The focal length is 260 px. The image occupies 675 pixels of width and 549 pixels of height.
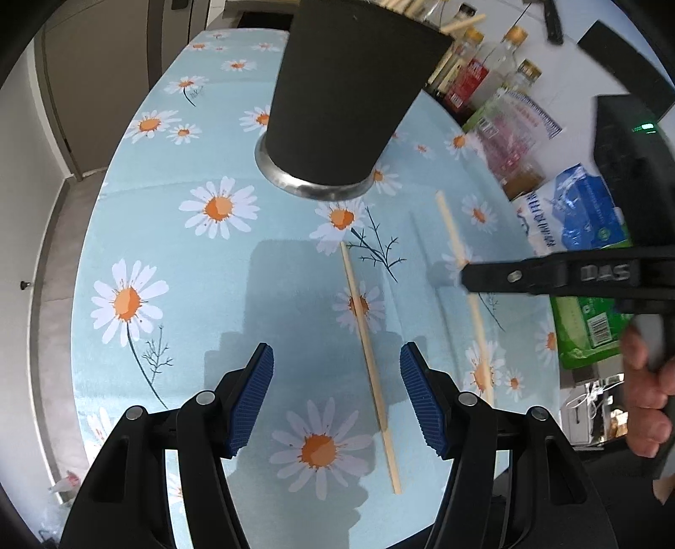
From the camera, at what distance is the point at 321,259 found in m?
0.190

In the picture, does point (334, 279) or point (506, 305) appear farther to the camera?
point (506, 305)

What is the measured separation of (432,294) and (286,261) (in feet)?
0.400

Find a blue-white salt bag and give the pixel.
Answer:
(578, 211)

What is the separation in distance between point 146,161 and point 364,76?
0.654 feet

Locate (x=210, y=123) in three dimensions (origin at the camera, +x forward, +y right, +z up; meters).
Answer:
(0.211, -0.134, 0.165)

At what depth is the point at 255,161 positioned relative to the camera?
207 mm

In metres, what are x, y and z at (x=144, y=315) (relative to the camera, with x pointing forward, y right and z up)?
(0.133, -0.125, -0.021)

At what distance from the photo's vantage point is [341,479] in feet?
0.437

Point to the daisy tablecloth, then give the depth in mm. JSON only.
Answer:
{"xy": [169, 237], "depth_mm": 158}

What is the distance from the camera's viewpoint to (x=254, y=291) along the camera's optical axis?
0.165 m

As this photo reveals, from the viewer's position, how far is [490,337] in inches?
8.51

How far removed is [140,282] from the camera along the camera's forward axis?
13.9 cm

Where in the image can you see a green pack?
(591, 330)

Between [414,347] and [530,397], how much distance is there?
0.222 metres

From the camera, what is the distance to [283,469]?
0.126 metres

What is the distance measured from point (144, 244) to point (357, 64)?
18.3 centimetres

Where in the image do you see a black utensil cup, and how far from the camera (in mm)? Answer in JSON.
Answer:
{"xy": [342, 97], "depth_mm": 132}

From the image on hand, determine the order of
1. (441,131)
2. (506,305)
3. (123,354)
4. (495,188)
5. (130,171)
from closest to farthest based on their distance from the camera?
1. (123,354)
2. (130,171)
3. (506,305)
4. (495,188)
5. (441,131)

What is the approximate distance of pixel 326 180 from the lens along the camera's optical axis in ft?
0.663

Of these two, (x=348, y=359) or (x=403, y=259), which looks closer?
(x=348, y=359)
